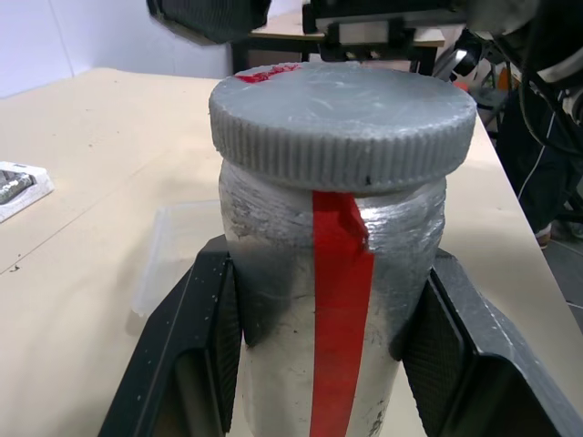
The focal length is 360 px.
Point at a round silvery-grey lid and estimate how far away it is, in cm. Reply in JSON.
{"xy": [308, 125], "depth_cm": 5.4}
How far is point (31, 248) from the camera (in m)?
0.292
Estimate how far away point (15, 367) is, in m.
0.204
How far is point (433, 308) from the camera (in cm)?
6.7
